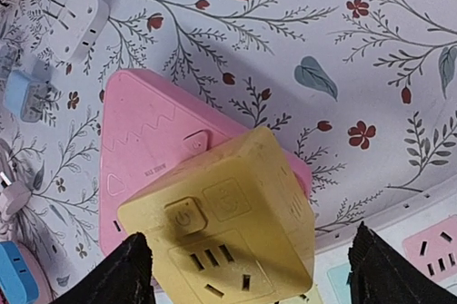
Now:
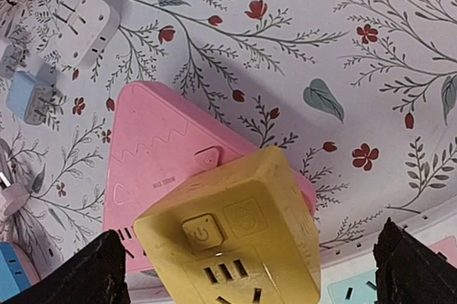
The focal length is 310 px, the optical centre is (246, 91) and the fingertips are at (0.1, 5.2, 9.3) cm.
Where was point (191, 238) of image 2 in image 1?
[173, 224]
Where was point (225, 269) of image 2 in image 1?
[211, 255]
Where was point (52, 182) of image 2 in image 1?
[51, 178]
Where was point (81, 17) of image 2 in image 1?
[71, 12]
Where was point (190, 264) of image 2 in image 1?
[175, 250]
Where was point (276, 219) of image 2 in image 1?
[259, 200]
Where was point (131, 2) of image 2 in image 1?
out of view
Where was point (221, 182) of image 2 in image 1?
[202, 165]
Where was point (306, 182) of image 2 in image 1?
[300, 164]
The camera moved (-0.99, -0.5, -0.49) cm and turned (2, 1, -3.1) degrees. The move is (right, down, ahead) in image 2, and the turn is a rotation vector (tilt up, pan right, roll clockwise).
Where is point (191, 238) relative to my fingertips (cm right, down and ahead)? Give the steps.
Same point in image 1: (173, 224)
Lens distortion: significant, but it mostly cancels in the depth
Corrected for the turn = (173, 224) rotated by (-2, -1, 3.1) degrees = (159, 233)
Parallax in x = 159 - 191 = -32 px
Pixels from centre = 159 - 246 = -87 px
Depth = (focal length * move right - pixels from centre * move ahead) / parallax = (310 * (-0.99) - (-87) * (-0.49)) / (-32) = (-306.9 - 42.63) / (-32) = -349.53 / (-32) = 10.9 cm
Right of the camera: about -2.1 cm
Down from the camera: about 5.7 cm
Offset = (right, down, depth) - fingertips = (-2.1, 5.7, 10.9) - (0.1, 5.2, 9.3) = (-2.2, 0.5, 1.6) cm
Between the fingers? maybe
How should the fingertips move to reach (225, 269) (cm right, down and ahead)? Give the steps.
Same point in image 1: (211, 255)
Lens distortion: too large to triangulate
Depth by eye: about 10.4 cm
Right of the camera: about -0.8 cm
Down from the camera: about 6.8 cm
Offset = (right, down, depth) - fingertips = (-0.8, 6.8, 10.4) - (0.1, 5.2, 9.3) = (-0.9, 1.6, 1.1) cm
Between the fingers? no
